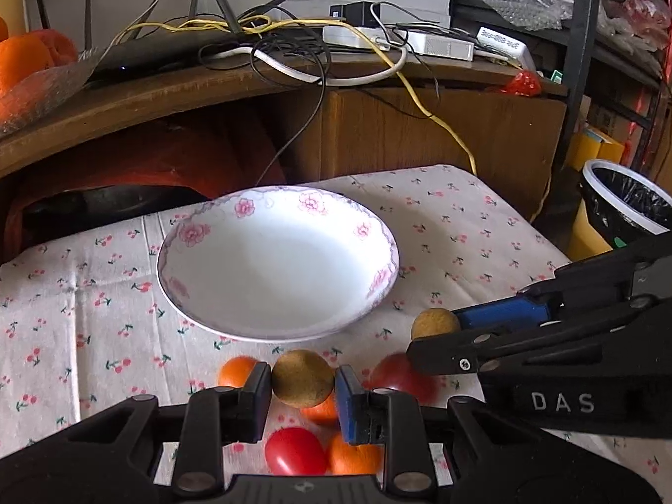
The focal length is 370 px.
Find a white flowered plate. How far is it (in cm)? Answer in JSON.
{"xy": [269, 263], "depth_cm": 30.3}
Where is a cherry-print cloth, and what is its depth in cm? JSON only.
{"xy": [73, 330], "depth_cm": 24.9}
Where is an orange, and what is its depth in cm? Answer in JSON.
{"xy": [346, 459], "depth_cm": 17.1}
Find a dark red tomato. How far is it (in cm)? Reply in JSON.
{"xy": [294, 450], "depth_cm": 17.1}
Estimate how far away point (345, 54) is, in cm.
37.2
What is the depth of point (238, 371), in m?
0.199
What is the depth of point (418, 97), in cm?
36.6
